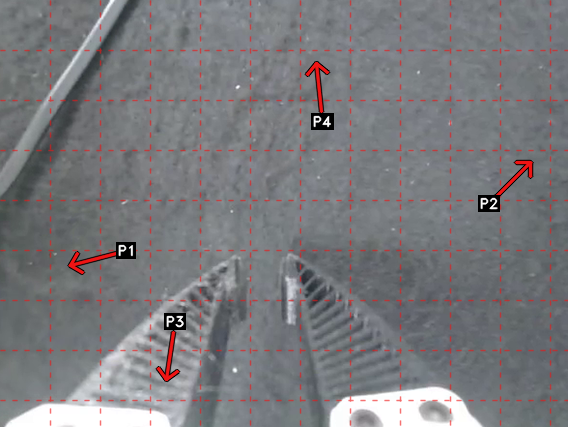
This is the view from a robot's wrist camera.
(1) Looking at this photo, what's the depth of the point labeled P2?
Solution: 14.2 cm
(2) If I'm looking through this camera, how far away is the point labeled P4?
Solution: 14.6 cm
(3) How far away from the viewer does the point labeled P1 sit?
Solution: 14.8 cm
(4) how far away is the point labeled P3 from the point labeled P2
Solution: 12.6 cm
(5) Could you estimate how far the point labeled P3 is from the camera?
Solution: 8.4 cm
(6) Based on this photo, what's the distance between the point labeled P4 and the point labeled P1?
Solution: 10.6 cm
